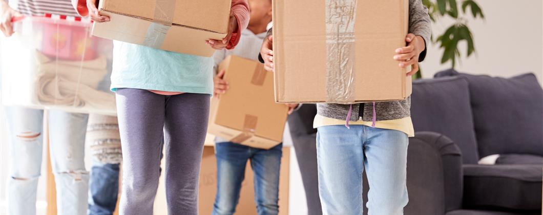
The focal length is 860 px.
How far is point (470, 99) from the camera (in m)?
4.408
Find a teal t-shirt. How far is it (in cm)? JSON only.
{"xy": [160, 70], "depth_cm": 281.6}
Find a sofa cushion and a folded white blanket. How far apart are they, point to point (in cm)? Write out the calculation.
Sofa cushion: pixel (445, 112), depth ≈ 414.6 cm
Folded white blanket: pixel (72, 83), depth ≈ 322.7 cm
Gap across the image ≈ 158.7 cm
Depth gap = 414.6 - 322.7 = 91.9 cm
Total distance = √(gap across the image² + depth gap²) = √(158.7² + 91.9²) = 183.4 cm
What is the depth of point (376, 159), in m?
2.797
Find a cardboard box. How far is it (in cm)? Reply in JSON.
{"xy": [247, 106], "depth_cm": 349.4}
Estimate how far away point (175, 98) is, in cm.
285.6
